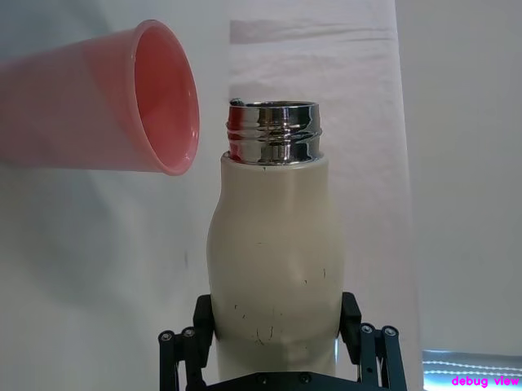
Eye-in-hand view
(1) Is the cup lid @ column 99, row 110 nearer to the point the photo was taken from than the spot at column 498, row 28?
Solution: Yep.
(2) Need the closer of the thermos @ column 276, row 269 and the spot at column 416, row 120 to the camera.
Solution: The thermos @ column 276, row 269 is nearer the lens.
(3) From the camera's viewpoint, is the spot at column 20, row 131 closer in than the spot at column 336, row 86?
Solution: Yep.
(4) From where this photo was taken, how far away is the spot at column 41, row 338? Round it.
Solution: 17cm or so.
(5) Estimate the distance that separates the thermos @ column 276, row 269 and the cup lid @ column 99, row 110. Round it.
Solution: I get 10cm.
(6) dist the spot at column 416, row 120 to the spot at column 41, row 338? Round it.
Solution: Looks like 81cm.
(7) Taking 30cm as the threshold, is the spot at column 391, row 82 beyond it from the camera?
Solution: Yep.
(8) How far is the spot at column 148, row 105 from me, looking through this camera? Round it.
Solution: The camera is 18cm from the spot at column 148, row 105.
